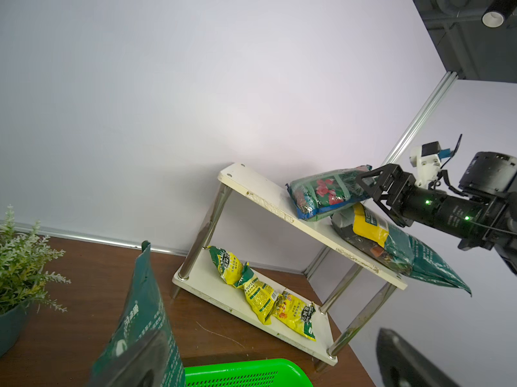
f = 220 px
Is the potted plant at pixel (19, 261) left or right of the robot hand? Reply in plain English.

The potted plant at pixel (19, 261) lies to the gripper's left.

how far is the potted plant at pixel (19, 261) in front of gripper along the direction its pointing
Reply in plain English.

The approach-axis offset between the TCP and the potted plant at pixel (19, 261) is 17 centimeters.

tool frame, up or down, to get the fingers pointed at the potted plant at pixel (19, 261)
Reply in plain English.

For pointing at the potted plant at pixel (19, 261), the required vertical shift in the tool frame is down.

